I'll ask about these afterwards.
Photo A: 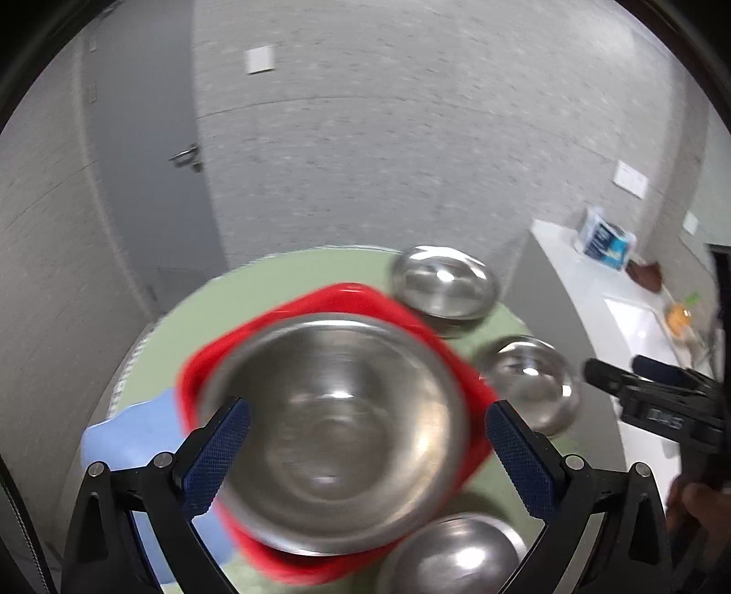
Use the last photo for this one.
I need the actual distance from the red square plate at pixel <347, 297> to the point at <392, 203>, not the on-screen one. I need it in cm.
76.6
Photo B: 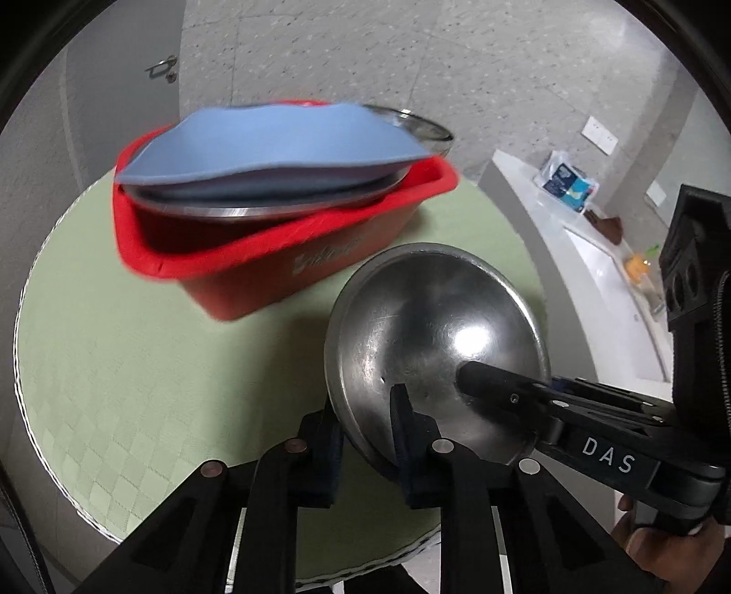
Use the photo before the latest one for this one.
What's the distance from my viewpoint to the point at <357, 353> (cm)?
29.0
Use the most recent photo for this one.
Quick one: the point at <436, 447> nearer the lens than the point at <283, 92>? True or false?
True.
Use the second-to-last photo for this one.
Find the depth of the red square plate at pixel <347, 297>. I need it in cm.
35.7
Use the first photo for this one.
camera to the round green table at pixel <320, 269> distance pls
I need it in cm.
54.5
